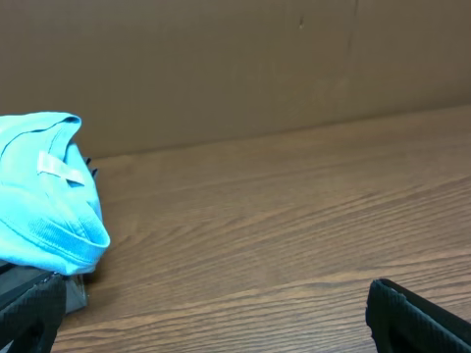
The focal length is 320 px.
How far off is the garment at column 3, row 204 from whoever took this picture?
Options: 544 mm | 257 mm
257 mm
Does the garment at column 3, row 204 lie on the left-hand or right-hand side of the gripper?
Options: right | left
left
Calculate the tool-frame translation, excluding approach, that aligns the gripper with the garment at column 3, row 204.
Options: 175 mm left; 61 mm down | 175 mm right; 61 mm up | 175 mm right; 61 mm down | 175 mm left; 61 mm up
175 mm left; 61 mm down
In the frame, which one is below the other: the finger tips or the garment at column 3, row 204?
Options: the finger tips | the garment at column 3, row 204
the finger tips
